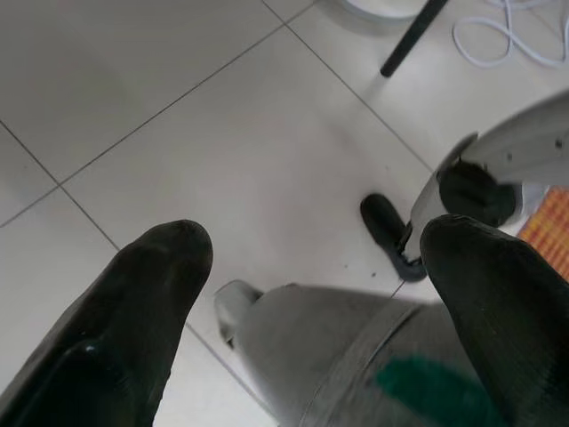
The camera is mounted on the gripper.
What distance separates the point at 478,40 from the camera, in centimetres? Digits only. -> 88.3
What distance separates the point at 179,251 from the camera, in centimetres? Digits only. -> 8.1
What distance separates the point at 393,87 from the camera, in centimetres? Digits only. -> 80.8
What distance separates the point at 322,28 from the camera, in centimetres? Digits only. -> 83.0
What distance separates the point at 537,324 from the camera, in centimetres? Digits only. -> 6.0
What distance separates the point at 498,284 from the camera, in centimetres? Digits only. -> 7.0
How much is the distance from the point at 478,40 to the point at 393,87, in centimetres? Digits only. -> 28.1
